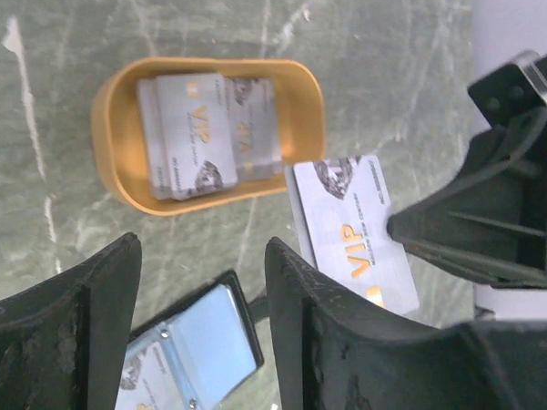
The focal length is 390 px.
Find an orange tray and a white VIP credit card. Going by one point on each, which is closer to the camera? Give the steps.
Orange tray: pixel (107, 109), depth ≈ 23.1 cm
White VIP credit card: pixel (191, 93), depth ≈ 28.3 cm
Comparison: 23.1 < 28.3
Answer: orange tray
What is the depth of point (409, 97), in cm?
48.1
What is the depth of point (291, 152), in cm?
35.9
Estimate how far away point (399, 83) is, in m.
0.468
